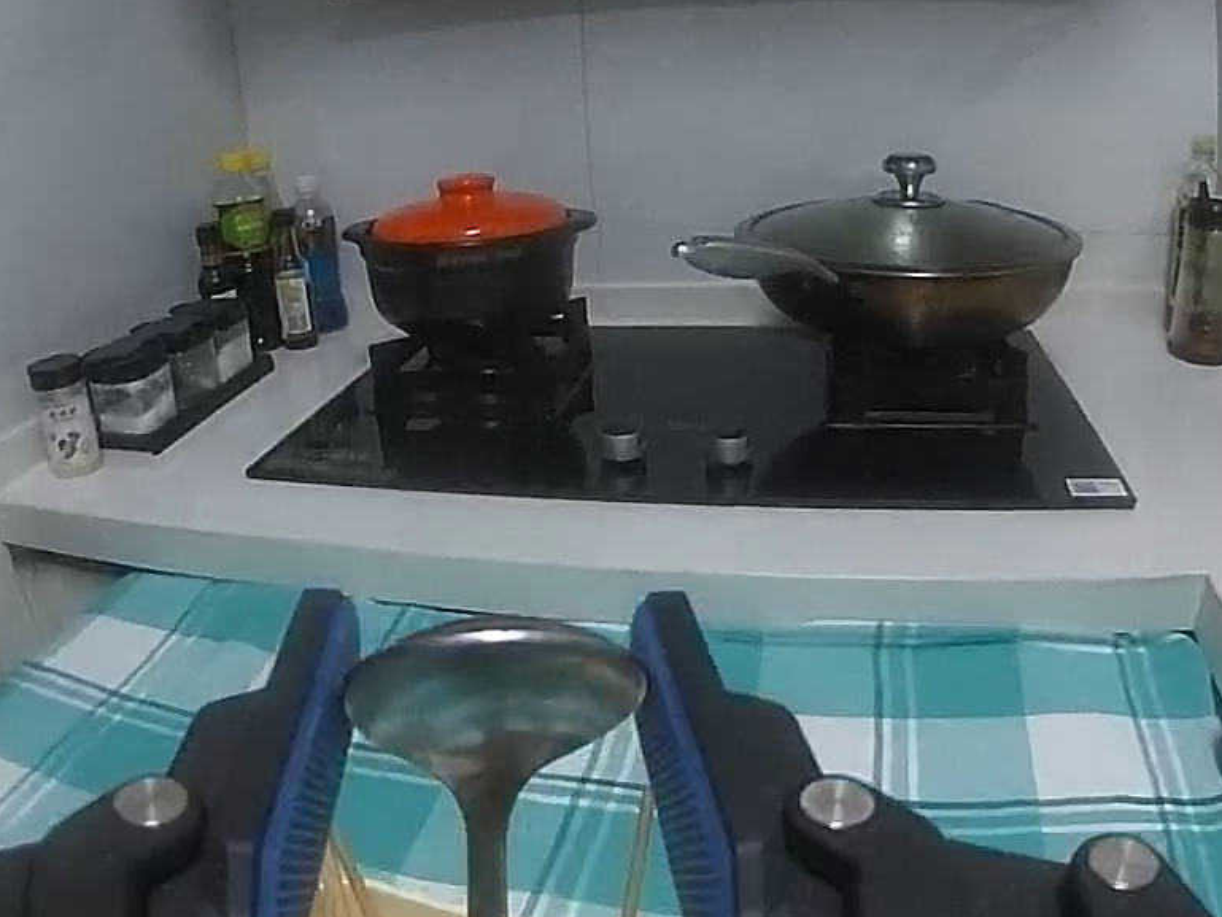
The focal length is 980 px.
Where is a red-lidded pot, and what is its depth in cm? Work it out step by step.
Pixel: (474, 256)
Edges: (364, 258), (573, 247)
Size in the image = sqrt((573 - 364)^2 + (258 - 247)^2) = 209 px
Actual size ≈ 19.9 cm
Distance = focal length * actual size / size in the image = 980 * 19.9 / 209 = 93.3 cm
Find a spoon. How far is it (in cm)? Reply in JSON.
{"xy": [483, 701], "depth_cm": 11.1}
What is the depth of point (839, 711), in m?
0.55
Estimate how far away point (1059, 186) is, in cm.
98.8
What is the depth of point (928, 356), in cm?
78.3
